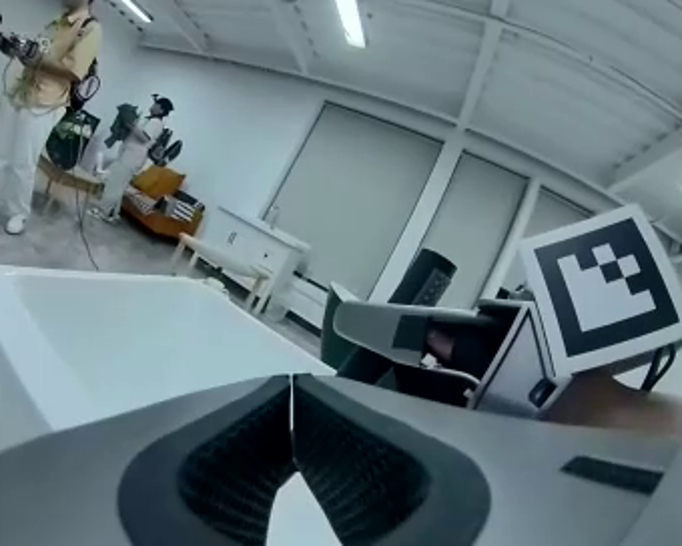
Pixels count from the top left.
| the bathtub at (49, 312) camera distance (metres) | 0.5 |
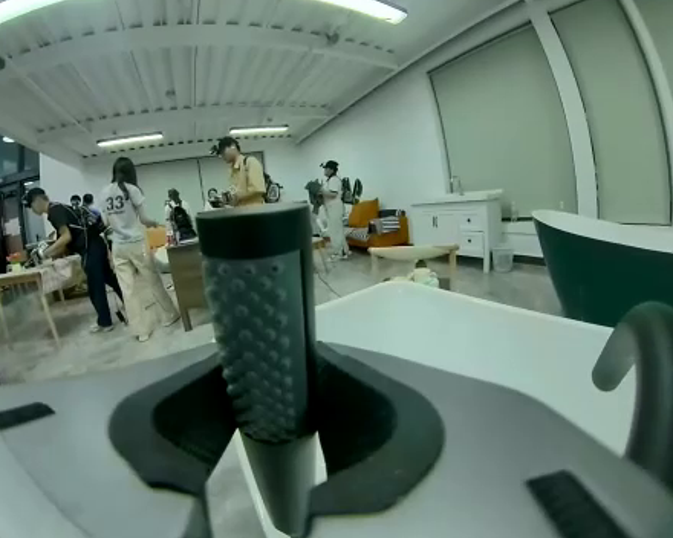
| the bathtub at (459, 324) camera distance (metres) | 0.7 |
